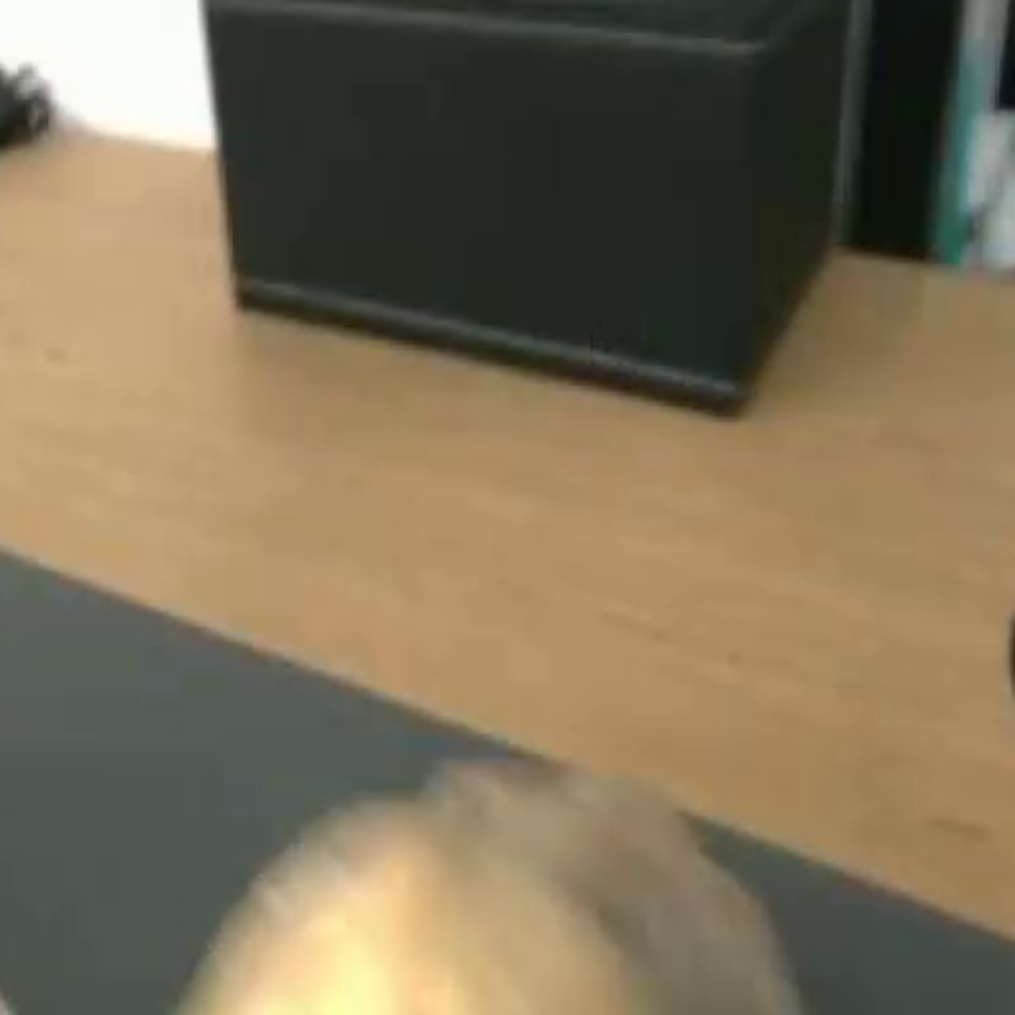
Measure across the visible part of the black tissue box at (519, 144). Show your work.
True size ~ 22.7 cm
Opposite edges: (219, 131), (840, 159)
Size in the image = sqrt((840 - 219)**2 + (159 - 131)**2) = 622 px
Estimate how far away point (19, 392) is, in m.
0.456
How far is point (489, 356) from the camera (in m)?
0.440
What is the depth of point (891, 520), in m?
0.351
